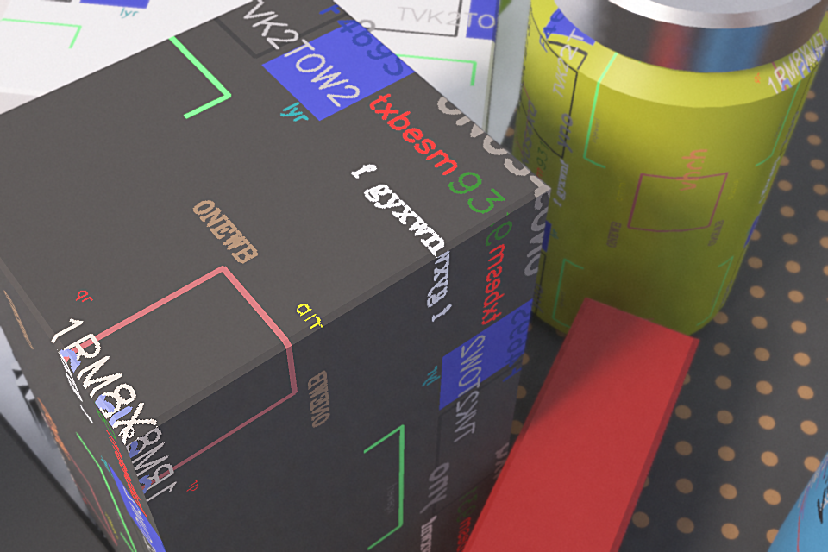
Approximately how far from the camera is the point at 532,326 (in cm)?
30.4

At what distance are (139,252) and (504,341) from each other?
0.068m

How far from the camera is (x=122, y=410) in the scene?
143 millimetres

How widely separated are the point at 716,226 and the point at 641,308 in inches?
1.24

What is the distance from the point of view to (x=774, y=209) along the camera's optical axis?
1.089 feet

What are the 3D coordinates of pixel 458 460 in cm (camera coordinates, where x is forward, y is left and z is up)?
(21.8, -0.9, -3.6)

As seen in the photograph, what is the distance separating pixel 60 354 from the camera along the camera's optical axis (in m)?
0.149

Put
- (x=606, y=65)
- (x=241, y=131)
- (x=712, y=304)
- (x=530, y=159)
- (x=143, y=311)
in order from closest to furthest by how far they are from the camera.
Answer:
(x=143, y=311) → (x=241, y=131) → (x=606, y=65) → (x=530, y=159) → (x=712, y=304)

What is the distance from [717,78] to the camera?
0.736ft

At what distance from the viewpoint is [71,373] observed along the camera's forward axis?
150 mm

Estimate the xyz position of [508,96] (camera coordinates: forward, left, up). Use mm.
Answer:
(360, -31, 58)

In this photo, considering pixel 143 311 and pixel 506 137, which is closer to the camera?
pixel 143 311

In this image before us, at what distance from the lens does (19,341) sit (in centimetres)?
19.1

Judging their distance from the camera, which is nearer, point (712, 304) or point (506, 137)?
point (712, 304)

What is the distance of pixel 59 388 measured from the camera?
17.5 centimetres

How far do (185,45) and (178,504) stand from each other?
7.7 centimetres

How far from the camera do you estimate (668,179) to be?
242mm

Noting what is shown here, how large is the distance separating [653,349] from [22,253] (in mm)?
142

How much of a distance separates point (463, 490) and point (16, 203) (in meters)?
0.111

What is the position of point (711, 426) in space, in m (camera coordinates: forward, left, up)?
(0.285, -0.077, -0.039)

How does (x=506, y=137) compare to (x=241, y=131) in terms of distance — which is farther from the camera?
(x=506, y=137)

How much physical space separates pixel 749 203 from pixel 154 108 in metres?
0.145

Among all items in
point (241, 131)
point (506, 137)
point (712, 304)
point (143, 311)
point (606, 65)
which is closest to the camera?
point (143, 311)
